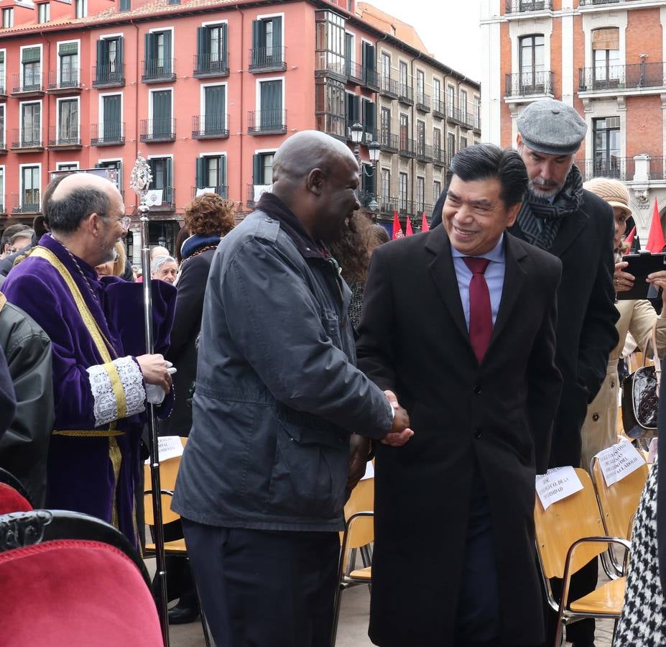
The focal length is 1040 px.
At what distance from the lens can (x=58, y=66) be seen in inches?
1812

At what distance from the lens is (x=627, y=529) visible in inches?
165

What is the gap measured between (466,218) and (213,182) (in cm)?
3981

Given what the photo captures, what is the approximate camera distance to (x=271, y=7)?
41.6 metres

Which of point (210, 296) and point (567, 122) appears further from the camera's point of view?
point (567, 122)

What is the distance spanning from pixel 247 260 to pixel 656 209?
9.80 m

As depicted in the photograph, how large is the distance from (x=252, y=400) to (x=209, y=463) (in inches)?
7.8

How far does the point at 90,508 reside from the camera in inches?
125

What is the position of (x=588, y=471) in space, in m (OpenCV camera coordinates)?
(1.10, 0.64, 4.46)

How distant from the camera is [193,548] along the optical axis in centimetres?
268

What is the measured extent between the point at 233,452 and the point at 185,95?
4179cm

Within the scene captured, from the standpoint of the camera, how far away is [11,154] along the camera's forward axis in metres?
46.0

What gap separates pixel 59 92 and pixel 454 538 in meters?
45.6

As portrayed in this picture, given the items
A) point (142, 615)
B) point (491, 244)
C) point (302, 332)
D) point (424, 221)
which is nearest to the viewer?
point (142, 615)

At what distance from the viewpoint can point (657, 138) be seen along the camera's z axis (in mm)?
34500

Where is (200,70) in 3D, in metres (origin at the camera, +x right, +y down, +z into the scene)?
(-5.43, -10.35, 42.50)

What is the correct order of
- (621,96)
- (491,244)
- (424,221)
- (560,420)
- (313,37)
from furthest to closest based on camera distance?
1. (313,37)
2. (621,96)
3. (424,221)
4. (560,420)
5. (491,244)

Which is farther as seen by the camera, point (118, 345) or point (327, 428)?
point (118, 345)

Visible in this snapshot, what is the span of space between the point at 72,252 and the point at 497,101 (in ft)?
111

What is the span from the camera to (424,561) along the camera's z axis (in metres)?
3.00

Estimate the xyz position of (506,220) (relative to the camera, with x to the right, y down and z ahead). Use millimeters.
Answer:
(519, -308, 3102)

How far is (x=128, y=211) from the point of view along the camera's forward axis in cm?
4372

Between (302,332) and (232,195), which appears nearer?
(302,332)
